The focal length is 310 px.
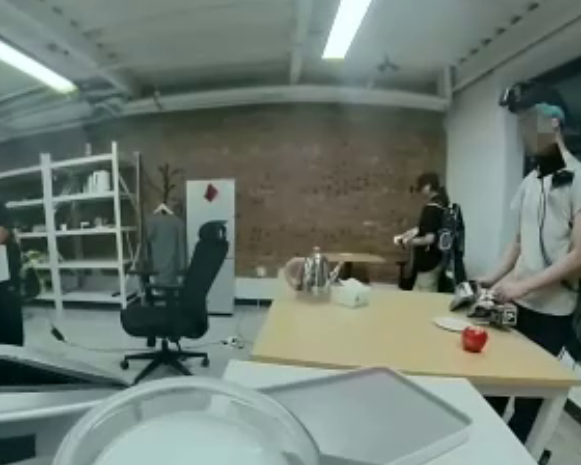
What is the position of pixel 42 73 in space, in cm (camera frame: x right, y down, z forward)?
(-203.1, -154.6, 215.0)

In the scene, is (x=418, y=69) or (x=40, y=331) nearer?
(x=40, y=331)

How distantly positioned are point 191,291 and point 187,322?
0.25 meters

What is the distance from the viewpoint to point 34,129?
11.784 feet

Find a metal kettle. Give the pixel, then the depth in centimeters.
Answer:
(316, 275), 139.9 centimeters

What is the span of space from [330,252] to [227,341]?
6.023 feet

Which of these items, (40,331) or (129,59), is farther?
(129,59)

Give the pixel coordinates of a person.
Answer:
(552, 248)

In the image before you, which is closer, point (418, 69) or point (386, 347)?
point (386, 347)

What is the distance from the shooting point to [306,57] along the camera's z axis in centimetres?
340.7

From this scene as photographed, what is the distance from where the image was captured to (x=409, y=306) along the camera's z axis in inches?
56.09

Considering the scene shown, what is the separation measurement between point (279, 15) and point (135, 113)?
6.908 ft

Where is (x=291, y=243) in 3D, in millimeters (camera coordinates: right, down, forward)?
(16, 137, 3973)

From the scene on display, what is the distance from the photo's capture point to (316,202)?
397.4 cm

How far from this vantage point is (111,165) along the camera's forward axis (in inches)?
139.05

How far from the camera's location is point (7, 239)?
1555mm

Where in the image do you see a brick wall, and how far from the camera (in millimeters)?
(299, 202), 3963 millimeters

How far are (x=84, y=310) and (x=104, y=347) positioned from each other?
1.33 metres

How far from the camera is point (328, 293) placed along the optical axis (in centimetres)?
143.7

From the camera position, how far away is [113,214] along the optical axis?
364.1cm
